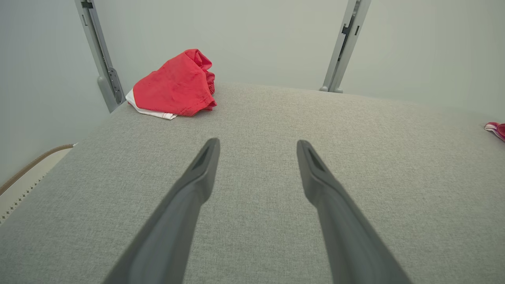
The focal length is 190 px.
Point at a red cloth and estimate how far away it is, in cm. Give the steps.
Position in the image: (174, 91)
Opposite edges: (135, 99), (214, 75)
Apparent size = √((214 − 135)² + (99 − 75)²) = 83 px
Physical size ≈ 16.7 cm
Distance = focal length × physical size / apparent size = 190 × 16.7 / 83 = 38.2 cm
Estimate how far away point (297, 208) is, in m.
0.238
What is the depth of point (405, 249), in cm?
21.3
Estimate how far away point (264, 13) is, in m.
0.727
